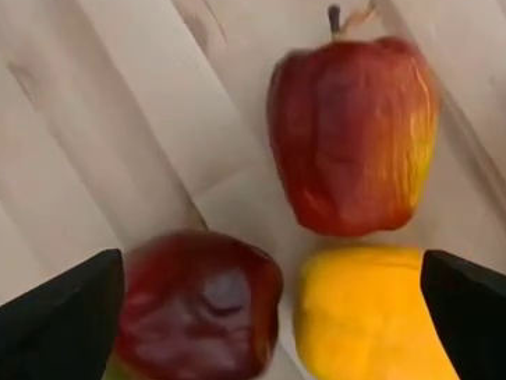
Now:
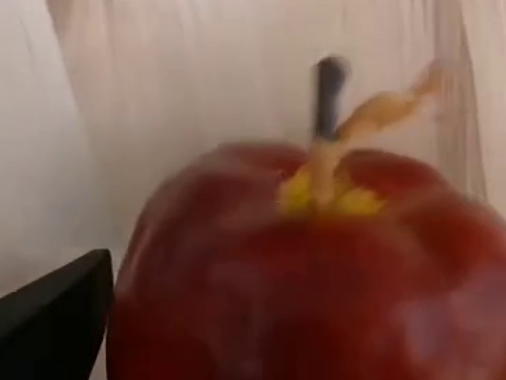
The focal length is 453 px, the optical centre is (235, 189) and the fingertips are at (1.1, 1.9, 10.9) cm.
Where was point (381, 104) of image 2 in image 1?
[356, 14]
